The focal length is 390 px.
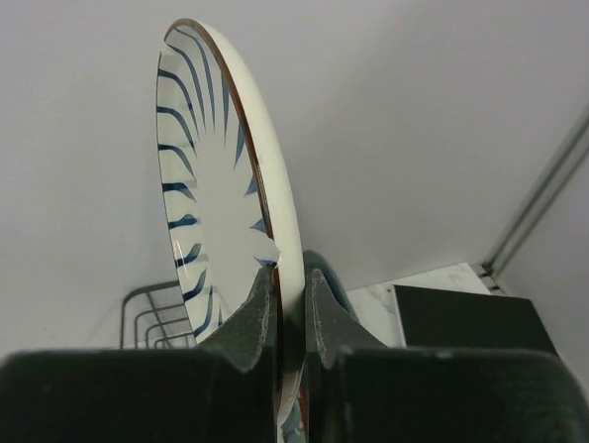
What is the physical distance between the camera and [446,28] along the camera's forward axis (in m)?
0.346

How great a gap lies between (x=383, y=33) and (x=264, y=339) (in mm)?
322

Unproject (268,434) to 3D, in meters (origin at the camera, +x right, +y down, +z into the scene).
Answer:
(-0.004, 0.036, 0.065)

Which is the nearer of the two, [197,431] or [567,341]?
[197,431]

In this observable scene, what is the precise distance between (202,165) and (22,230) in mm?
235

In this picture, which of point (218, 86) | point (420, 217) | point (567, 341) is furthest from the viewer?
point (567, 341)

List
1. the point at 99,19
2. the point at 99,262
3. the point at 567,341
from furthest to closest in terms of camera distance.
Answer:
the point at 567,341, the point at 99,262, the point at 99,19

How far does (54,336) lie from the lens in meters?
0.473

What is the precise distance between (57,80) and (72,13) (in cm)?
5.0

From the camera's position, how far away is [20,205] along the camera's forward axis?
0.335m

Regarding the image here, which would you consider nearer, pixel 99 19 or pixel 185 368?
pixel 185 368

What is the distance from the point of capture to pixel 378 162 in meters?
0.442

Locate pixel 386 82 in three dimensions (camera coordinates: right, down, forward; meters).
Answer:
(0.088, -0.132, 0.367)

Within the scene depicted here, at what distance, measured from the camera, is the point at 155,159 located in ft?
1.134

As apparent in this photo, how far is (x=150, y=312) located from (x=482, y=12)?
1.615 feet

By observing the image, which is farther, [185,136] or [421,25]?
[421,25]

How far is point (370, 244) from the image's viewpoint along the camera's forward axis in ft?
1.824

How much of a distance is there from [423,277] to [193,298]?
494 millimetres

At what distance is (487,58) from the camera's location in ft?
1.268

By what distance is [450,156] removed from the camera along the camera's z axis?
1.559 feet

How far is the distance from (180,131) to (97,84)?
96mm

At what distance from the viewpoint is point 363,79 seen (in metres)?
0.357

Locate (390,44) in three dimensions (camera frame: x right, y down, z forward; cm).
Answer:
(8.5, -15.6, 34.0)
